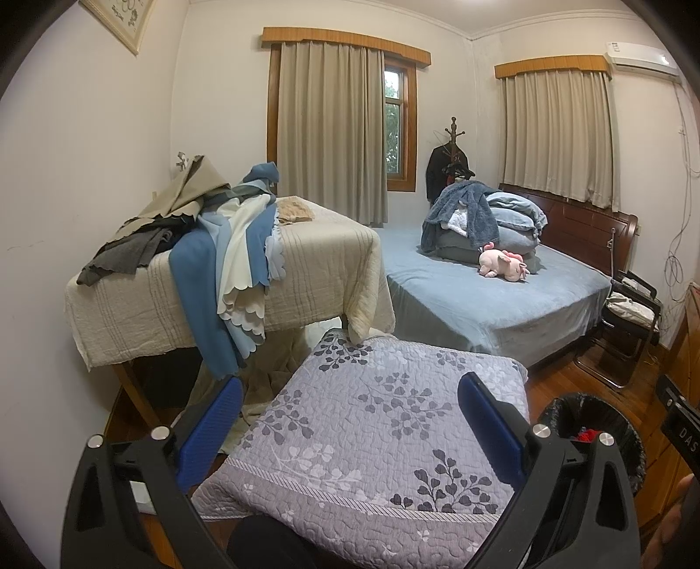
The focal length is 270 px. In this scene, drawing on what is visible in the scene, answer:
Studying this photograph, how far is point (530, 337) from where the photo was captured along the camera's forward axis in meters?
1.043

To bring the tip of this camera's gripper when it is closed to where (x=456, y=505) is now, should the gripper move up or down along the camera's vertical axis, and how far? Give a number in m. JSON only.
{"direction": "down", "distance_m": 0.315}

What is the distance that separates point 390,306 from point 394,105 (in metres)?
2.767

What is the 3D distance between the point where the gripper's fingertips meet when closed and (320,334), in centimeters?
156.9

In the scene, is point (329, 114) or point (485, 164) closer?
point (329, 114)

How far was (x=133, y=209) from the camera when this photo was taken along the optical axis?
128.1 cm

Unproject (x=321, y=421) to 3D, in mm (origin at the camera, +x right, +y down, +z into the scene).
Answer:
(-59, 257, 515)

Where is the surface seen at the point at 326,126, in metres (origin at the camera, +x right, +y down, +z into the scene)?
(-0.228, -1.681, 2.237)

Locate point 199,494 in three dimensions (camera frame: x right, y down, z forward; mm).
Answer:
(-298, 388, 360)

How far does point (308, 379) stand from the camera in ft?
2.069

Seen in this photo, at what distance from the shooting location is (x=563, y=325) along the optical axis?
1.161 m

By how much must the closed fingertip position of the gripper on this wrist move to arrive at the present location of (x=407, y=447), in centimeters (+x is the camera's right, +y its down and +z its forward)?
(11.2, 25.4, 32.5)

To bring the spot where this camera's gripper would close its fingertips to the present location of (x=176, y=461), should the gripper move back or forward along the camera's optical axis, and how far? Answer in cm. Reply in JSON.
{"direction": "back", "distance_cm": 7.1}

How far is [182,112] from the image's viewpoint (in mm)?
1734

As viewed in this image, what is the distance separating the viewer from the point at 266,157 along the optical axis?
7.445 feet

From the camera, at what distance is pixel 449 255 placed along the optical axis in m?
1.718

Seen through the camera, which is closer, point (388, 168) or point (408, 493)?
point (408, 493)

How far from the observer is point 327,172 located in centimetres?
245.7

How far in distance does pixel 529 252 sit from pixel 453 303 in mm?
911

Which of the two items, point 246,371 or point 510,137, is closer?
point 246,371

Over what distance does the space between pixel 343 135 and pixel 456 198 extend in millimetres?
1467

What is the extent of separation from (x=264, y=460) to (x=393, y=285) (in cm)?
112.0

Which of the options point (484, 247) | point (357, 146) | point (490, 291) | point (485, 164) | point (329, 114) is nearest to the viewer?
point (490, 291)

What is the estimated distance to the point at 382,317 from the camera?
0.921 m

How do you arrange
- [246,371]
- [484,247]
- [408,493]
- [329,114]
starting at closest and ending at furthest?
[408,493] < [246,371] < [484,247] < [329,114]

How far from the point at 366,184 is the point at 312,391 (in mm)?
2491

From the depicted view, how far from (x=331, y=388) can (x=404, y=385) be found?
17.3cm
